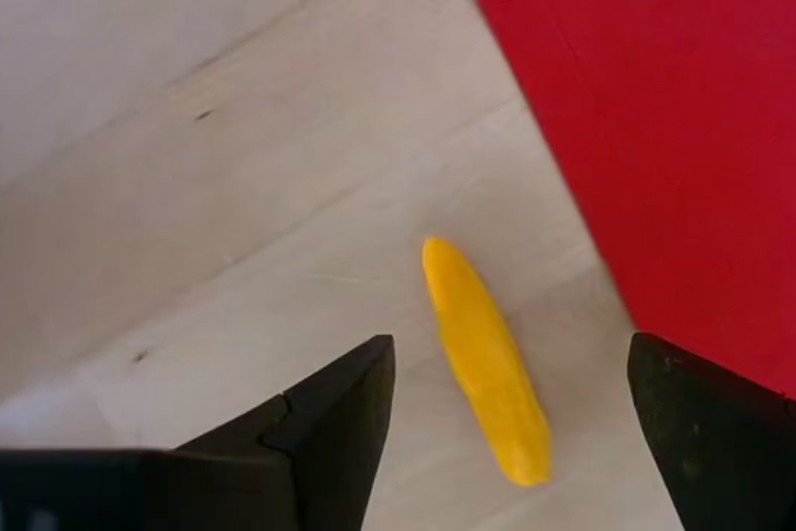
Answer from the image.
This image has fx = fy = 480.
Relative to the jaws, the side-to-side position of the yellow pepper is 0.3 centimetres to the left.
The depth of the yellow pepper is 10.8 centimetres.
